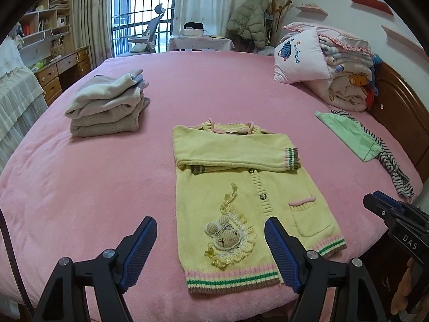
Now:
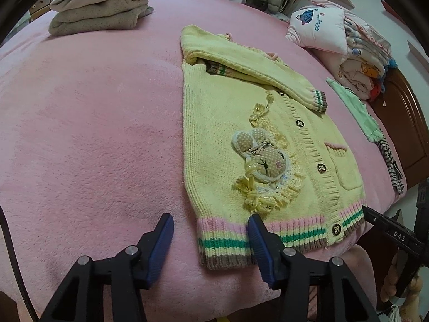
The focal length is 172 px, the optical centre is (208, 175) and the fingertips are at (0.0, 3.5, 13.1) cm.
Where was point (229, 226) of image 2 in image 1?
[200, 274]
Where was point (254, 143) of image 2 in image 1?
[219, 228]
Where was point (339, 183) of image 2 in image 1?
[299, 234]
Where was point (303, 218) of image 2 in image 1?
[254, 267]
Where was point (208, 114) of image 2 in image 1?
[190, 214]
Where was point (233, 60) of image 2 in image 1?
[209, 157]
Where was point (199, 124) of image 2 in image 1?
[185, 223]
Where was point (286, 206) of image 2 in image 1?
[240, 261]
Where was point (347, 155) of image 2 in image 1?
[314, 204]
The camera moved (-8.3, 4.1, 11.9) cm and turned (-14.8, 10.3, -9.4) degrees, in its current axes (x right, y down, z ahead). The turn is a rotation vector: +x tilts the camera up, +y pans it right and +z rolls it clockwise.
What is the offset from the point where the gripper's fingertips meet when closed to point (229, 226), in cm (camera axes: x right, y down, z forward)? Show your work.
In image 1: (200, 274)
Lens distortion: too large to triangulate
Estimated depth: about 10.6 cm
Right of the camera: about 1.3 cm
Down from the camera: about 3.3 cm
From the fingertips = (right, down, depth) - fingertips = (1.3, 3.3, 10.6) - (0.0, 3.5, 13.1) = (1.3, -0.2, -2.5) cm
Would the fingertips close on that exact spot? yes
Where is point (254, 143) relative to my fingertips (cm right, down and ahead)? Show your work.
In image 1: (219, 228)
Lens distortion: small
Corrected for the turn = (219, 228) rotated by (14.8, -10.3, 9.4) degrees = (183, 181)
Shift in x = 183 - 254 = -71 px
Pixels from centre = 183 - 208 = -25 px
Depth = (focal length * move right - pixels from centre * move ahead) / shift = (172 * (-8.3) - (-25) * 11.9) / (-71) = (-1427.6 - (-297.5)) / (-71) = -1130.1 / (-71) = 15.9 cm
Right of the camera: about 4.4 cm
Down from the camera: about -3.0 cm
From the fingertips = (right, down, depth) - fingertips = (4.4, -3.0, 15.9) - (0.0, 3.5, 13.1) = (4.4, -6.5, 2.8) cm
Would the fingertips close on that exact spot? no
